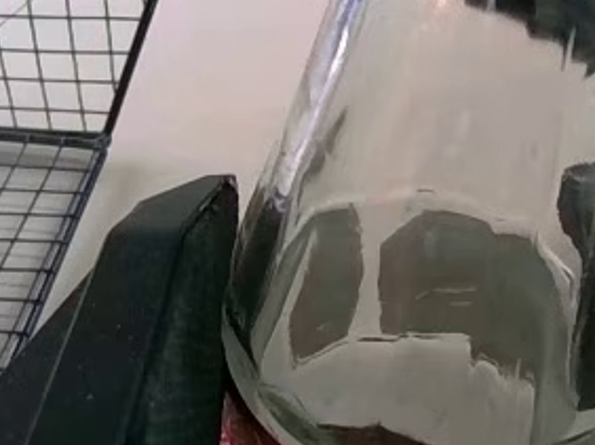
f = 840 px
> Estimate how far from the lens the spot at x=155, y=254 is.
~0.080 metres
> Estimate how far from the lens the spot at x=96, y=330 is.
~0.070 metres
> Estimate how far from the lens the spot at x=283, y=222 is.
~0.088 metres
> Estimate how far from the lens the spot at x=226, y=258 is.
~0.097 metres
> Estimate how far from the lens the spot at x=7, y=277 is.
~0.243 metres
